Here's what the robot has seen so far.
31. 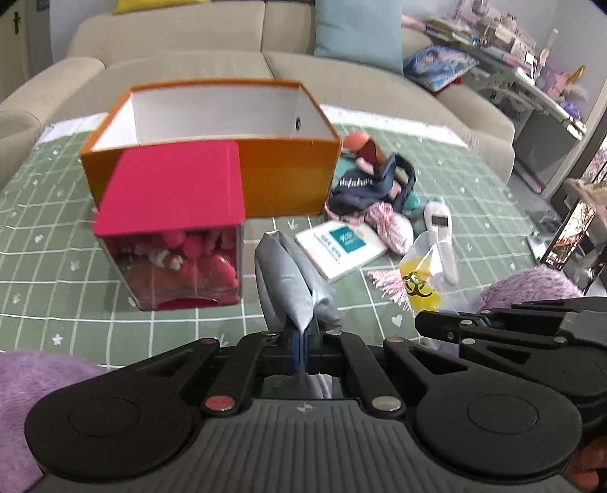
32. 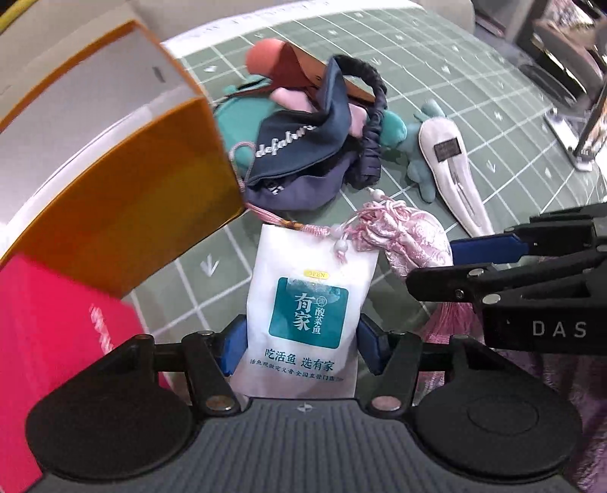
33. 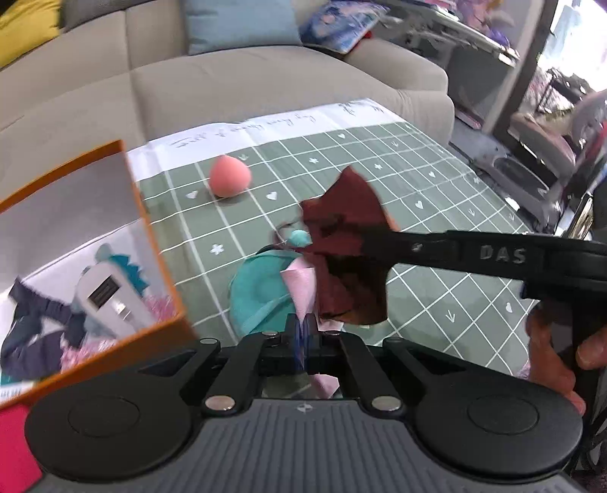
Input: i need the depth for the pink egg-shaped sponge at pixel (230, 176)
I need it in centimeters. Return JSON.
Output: {"answer_cm": 31.6}
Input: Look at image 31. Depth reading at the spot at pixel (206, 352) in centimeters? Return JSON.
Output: {"answer_cm": 8.5}
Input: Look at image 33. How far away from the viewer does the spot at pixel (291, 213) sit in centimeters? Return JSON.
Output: {"answer_cm": 34.7}
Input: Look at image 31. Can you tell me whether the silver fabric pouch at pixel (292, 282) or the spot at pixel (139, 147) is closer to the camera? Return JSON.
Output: {"answer": "silver fabric pouch at pixel (292, 282)"}
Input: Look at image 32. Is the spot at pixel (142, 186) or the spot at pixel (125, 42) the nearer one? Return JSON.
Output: {"answer": "spot at pixel (142, 186)"}
